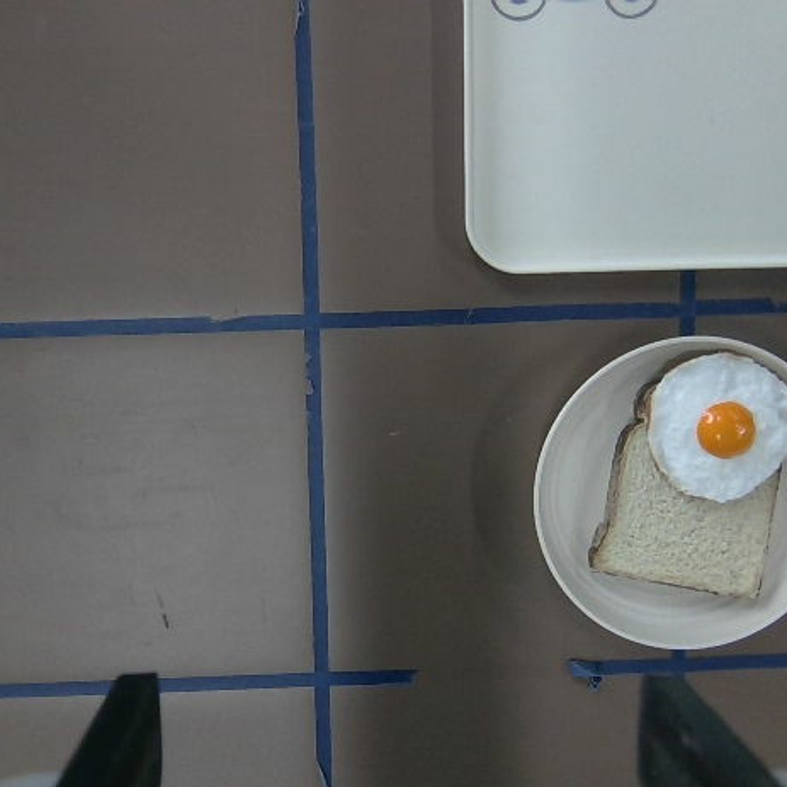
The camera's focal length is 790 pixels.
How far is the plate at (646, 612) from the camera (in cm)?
51.1
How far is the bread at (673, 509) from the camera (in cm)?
50.9
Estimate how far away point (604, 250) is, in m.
0.500
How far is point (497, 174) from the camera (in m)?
0.495
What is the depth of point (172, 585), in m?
0.524
